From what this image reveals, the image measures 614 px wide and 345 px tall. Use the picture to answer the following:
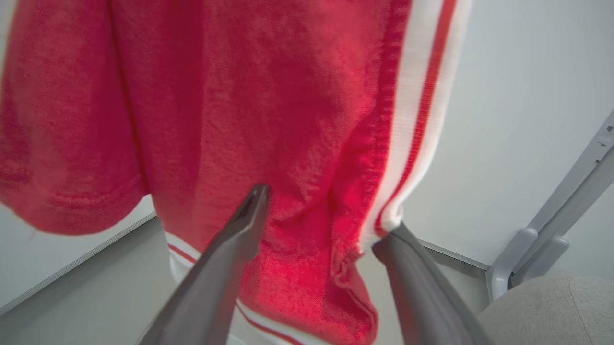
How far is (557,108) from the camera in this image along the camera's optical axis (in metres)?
0.45

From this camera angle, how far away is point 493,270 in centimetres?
63.7

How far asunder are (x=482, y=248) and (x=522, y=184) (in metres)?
0.21

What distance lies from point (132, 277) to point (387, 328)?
697 millimetres

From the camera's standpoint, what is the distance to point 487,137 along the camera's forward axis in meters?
0.53

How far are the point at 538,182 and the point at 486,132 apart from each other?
16.8cm

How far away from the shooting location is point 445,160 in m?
0.59

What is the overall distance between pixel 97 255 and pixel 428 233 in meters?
0.96

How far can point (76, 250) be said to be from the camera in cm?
52.1

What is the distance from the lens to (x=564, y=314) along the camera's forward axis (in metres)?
0.29

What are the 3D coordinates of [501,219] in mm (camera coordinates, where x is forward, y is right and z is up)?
(591, 497, -79)

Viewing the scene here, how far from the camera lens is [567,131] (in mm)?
455

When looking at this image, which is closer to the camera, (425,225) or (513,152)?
(513,152)

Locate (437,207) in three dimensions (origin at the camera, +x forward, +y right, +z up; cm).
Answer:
(65.3, 36.0, -5.1)

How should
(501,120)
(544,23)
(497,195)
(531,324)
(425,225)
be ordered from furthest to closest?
(425,225) → (497,195) → (501,120) → (544,23) → (531,324)

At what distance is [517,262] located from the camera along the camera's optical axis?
0.60m

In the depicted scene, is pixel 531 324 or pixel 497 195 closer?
pixel 531 324

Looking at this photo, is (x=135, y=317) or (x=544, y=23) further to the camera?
(x=135, y=317)

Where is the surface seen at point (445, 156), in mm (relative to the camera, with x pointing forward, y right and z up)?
(585, 345, 81)

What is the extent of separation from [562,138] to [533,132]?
0.183 ft

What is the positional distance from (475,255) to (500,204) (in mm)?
179

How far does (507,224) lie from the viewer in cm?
58.9

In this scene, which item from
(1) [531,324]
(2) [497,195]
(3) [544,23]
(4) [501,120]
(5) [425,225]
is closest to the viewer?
(1) [531,324]
